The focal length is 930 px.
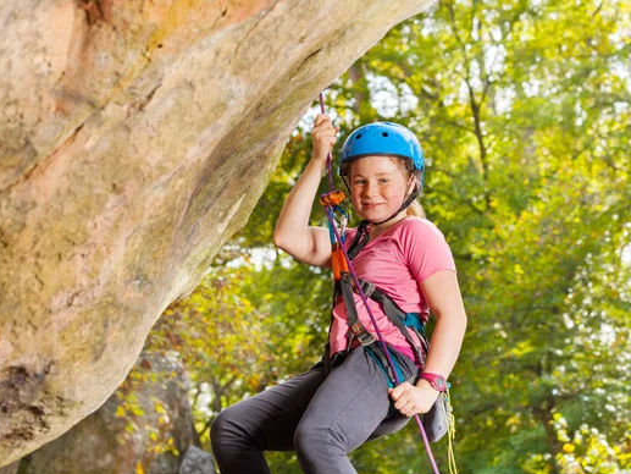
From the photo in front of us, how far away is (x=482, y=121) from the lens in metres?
18.0

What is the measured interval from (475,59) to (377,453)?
7.32m

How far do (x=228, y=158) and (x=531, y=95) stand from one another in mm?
14290

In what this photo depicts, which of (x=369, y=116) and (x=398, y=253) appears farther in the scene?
(x=369, y=116)

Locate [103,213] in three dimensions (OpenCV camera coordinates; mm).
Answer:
(-784, -88, 3422)

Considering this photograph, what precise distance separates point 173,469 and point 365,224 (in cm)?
1142

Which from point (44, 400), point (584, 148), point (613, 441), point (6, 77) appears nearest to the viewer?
point (6, 77)

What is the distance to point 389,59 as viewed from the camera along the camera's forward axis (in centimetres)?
1541

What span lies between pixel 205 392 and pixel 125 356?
1918cm

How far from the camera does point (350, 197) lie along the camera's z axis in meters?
4.48

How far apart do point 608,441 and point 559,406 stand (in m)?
0.86

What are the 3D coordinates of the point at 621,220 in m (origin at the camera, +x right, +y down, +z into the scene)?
(4.95, -0.27, 15.09)

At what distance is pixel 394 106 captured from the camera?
14.9 meters

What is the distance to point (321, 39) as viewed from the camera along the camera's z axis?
3.83 meters

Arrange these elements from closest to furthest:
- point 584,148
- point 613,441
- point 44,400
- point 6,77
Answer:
point 6,77, point 44,400, point 613,441, point 584,148

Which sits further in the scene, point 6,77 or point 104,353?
point 104,353

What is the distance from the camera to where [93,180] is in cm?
335

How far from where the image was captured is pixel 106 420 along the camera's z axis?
1281 centimetres

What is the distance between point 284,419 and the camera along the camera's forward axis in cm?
408

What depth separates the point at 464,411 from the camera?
1427 cm

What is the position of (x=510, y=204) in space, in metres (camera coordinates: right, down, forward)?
(3.33, -0.55, 15.88)

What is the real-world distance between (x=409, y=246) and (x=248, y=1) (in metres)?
1.30

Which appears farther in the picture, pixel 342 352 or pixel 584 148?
pixel 584 148
